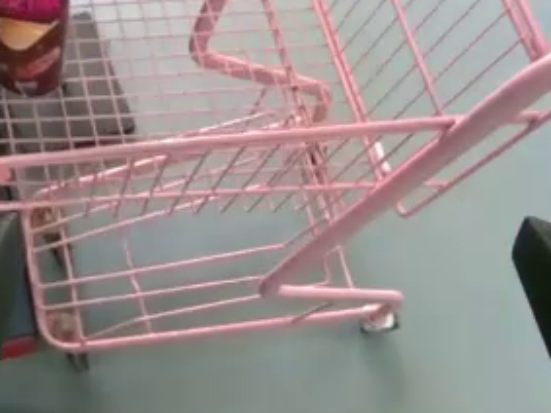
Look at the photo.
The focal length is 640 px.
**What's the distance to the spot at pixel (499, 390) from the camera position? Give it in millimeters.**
1273 mm

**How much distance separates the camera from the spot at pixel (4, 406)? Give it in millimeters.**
1058 mm

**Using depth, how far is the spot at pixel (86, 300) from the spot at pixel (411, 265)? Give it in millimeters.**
656 mm

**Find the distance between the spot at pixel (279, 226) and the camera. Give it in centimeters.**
122.6 cm

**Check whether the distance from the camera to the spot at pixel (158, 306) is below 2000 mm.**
yes

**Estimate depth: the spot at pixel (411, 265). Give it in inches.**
52.9 in

